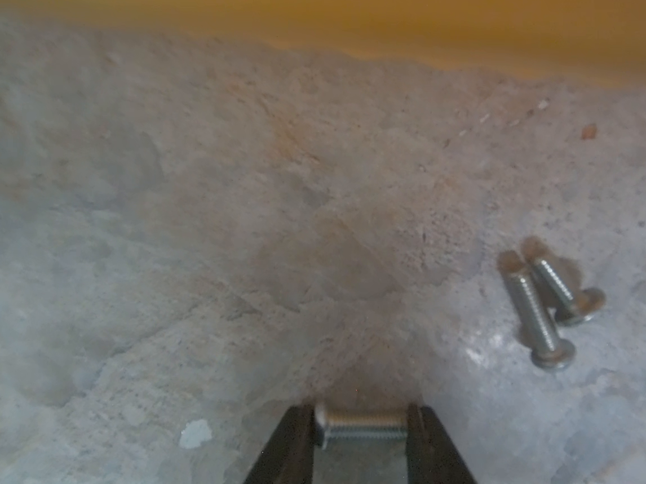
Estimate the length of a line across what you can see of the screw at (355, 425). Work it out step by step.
Real size ≈ 2.2 cm
Edge pixels: (315, 425), (406, 425)
Apparent size = 406 − 315 = 91 px
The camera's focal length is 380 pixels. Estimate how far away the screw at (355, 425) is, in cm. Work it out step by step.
Distance from the camera = focal length × real size ÷ apparent size = 380 × 2.2 ÷ 91 = 9.2 cm
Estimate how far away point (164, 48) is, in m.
0.077
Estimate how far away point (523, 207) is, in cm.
8.3
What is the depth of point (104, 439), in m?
0.092
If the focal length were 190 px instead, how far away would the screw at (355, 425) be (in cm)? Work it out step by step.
Distance from the camera = focal length × real size ÷ apparent size = 190 × 2.2 ÷ 91 = 4.6 cm
